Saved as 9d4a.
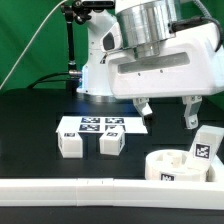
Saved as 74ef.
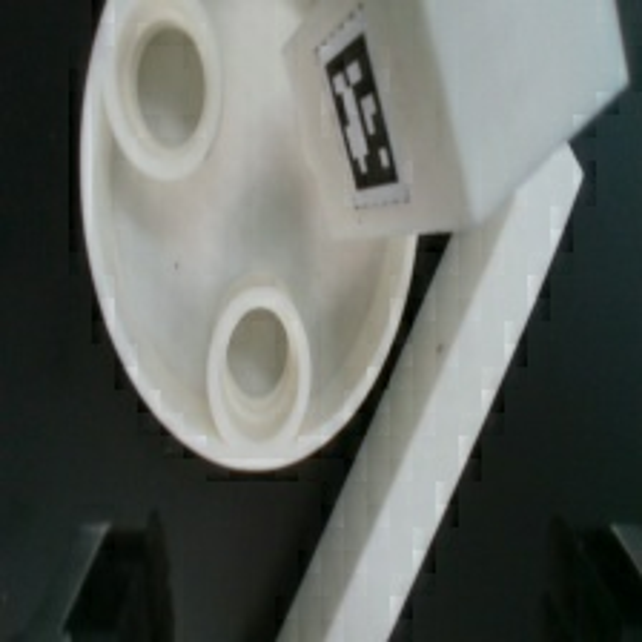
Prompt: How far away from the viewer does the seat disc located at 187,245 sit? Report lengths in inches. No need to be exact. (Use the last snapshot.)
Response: 6 in.

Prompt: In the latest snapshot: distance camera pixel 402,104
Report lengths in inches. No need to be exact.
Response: 4 in.

